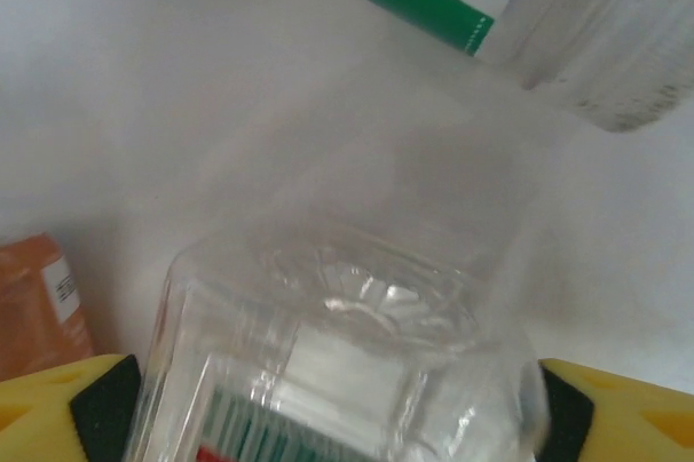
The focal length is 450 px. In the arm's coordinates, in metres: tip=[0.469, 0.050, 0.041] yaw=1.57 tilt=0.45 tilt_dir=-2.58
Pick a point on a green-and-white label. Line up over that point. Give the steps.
Green-and-white label: at (254, 449)
Where the gripper would land: (331, 379)
Offset right in the image ≈ -0.001 m
Offset up in the image ≈ 0.007 m (measured in the arm's xy plane; from this camera angle, the point appears below the landing spot)
Image right, in the arm's axes = (cos(yaw), sin(yaw)) = (cos(1.57), sin(1.57)) = (0.001, 1.000)
Image up, in the arm's axes = (-sin(yaw), cos(yaw)) = (-1.000, 0.001)
Move = offset right × image right + offset up × image up = -0.001 × (0.001, 1.000) + 0.007 × (-1.000, 0.001) = (-0.007, -0.001) m
Target = tip + move = (0.469, 0.050) + (-0.007, -0.001) = (0.462, 0.049) m
Distance to move = √((-0.007)² + (-0.001)²) = 0.007 m
Lined up to begin with (within 0.02 m)? 0.007 < 0.02, so yes
